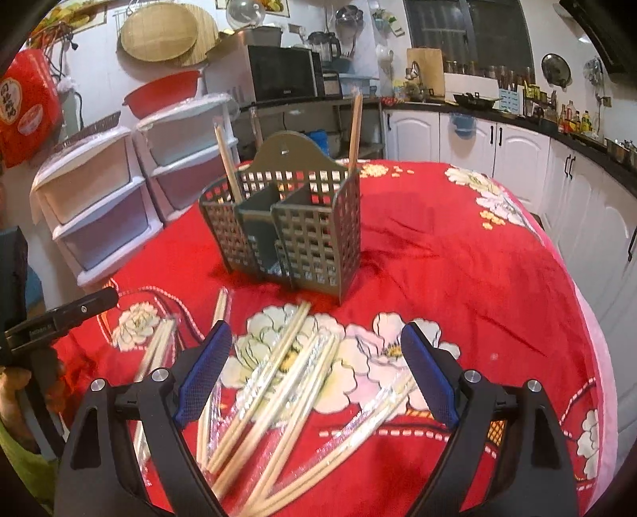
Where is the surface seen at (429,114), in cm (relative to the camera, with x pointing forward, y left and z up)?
(130.8, -77.0, 99.9)

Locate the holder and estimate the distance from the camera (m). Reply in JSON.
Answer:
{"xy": [287, 226], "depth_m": 0.230}

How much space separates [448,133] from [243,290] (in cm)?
167.6

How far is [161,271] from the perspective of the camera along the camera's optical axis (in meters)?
0.347

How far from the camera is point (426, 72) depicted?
4.739 feet

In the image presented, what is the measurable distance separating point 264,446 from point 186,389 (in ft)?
0.403

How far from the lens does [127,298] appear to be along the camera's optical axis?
0.988ft

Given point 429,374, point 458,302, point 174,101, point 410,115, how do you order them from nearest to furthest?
point 429,374, point 458,302, point 174,101, point 410,115

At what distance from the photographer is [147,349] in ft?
0.729

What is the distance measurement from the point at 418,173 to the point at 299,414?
0.530 meters

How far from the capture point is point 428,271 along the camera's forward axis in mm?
256

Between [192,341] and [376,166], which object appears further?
[376,166]

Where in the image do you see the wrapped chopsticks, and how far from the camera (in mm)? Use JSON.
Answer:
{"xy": [268, 370], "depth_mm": 195}

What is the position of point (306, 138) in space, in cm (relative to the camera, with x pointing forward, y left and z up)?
(23.6, 1.0, 13.0)

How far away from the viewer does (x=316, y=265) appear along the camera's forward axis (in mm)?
245

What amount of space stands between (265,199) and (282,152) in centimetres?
5.8

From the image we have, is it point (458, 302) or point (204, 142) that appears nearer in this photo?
point (458, 302)

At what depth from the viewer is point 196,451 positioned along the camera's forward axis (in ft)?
0.434

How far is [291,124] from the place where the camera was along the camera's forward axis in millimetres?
1362
